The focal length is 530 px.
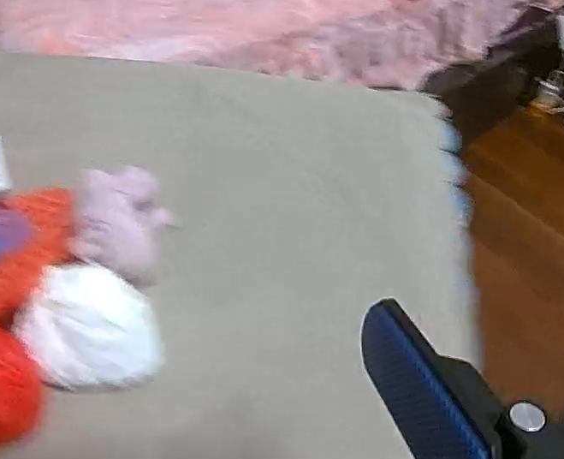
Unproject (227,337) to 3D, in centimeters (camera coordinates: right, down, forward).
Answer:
(-2.3, 4.9, 23.2)

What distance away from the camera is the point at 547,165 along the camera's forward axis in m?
1.295

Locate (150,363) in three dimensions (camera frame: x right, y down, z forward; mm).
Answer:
(-52, 56, 208)

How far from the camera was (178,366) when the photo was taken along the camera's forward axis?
0.715 feet

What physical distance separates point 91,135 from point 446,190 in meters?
0.243

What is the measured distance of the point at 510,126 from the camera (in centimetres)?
142.2

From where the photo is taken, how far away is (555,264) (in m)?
1.025

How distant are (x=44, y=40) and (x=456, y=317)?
567 mm

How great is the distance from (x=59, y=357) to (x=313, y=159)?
20.9 cm

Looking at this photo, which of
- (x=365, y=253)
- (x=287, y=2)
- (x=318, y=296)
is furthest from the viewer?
(x=287, y=2)

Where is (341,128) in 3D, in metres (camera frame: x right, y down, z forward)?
(0.044, -0.071, 0.372)

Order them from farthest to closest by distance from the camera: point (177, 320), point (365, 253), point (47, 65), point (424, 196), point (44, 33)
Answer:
point (44, 33) > point (47, 65) > point (424, 196) > point (365, 253) > point (177, 320)

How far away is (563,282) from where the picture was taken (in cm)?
98.8

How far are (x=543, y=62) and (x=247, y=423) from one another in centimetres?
159.8

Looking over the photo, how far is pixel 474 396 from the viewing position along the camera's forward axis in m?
0.085

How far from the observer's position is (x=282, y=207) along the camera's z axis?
30.3cm

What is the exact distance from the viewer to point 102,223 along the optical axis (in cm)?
22.6

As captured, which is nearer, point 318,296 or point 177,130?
point 318,296

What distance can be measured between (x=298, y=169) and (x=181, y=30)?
393mm

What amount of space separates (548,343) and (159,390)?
0.880 m

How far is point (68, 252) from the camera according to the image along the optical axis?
21.7 cm

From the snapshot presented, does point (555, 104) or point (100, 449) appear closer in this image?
point (100, 449)

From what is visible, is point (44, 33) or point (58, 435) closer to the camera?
point (58, 435)
